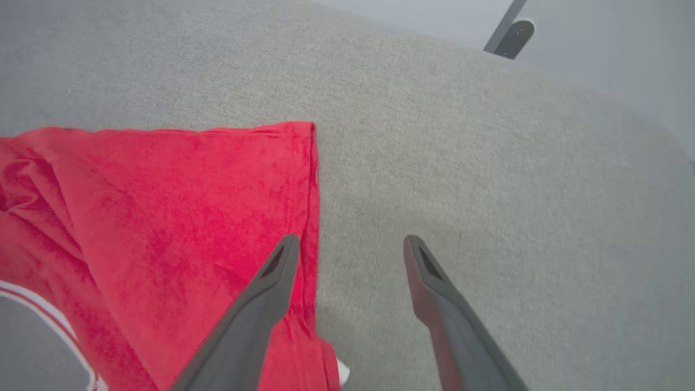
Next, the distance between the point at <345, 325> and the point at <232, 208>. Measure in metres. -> approx 0.128 metres
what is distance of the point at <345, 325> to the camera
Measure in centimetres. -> I'd estimate 20.6 centimetres.
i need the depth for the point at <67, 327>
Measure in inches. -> 7.8 inches or so.
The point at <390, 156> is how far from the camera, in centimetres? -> Estimated at 24.2 centimetres.
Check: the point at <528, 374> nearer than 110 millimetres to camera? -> no
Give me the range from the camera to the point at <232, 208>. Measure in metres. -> I'd estimate 0.215 metres.
